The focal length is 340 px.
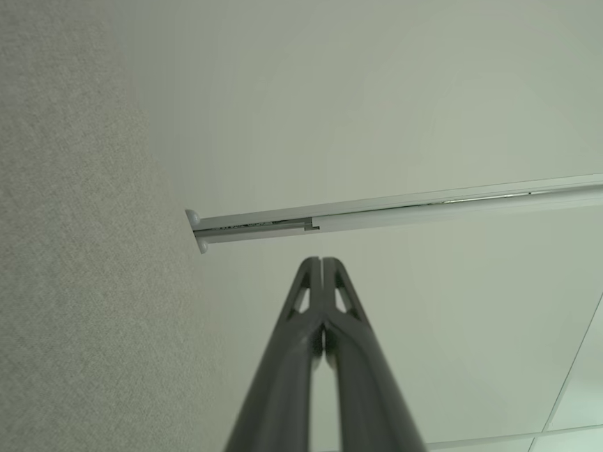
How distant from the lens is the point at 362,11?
54.5cm

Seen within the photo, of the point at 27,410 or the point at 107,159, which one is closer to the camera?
the point at 27,410

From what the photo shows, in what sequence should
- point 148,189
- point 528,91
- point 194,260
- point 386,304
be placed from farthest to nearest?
1. point 386,304
2. point 528,91
3. point 194,260
4. point 148,189

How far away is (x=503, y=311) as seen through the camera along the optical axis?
0.83m

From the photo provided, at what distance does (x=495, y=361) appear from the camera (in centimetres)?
91.9

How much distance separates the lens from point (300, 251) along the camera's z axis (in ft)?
2.68

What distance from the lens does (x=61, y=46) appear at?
215 millimetres

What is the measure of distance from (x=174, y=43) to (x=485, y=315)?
0.91 meters

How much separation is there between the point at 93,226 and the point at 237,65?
48.1cm

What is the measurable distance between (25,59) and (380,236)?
68.3cm

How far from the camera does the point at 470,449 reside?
3.737ft

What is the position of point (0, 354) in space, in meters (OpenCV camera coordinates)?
(-0.133, 0.057, 0.157)

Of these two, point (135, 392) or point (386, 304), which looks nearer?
point (135, 392)

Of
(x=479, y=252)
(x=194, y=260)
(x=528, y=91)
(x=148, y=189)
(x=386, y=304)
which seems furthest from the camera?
(x=386, y=304)

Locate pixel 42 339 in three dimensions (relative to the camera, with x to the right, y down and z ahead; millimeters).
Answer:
(-130, 57, 179)

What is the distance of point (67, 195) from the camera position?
205 millimetres

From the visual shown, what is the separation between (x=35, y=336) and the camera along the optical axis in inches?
6.90

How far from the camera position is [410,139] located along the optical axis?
654mm

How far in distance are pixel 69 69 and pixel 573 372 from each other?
1.29m

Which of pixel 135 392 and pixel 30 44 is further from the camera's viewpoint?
pixel 135 392

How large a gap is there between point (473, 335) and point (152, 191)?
0.88 metres

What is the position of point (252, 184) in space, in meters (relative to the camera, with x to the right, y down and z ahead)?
(-0.103, -0.088, 0.739)

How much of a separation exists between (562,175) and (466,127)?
0.23m
